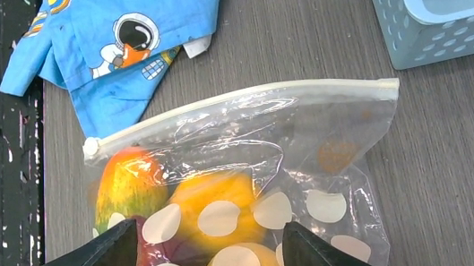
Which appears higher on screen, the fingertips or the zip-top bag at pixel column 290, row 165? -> the zip-top bag at pixel column 290, row 165
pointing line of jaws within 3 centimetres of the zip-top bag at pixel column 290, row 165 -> no
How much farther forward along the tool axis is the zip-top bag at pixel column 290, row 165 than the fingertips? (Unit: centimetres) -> around 8.4 centimetres
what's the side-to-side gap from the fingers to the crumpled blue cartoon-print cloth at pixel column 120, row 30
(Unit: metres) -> 0.081 metres to the left
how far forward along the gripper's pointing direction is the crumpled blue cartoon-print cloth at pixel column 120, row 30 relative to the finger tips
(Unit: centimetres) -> around 22.3 centimetres
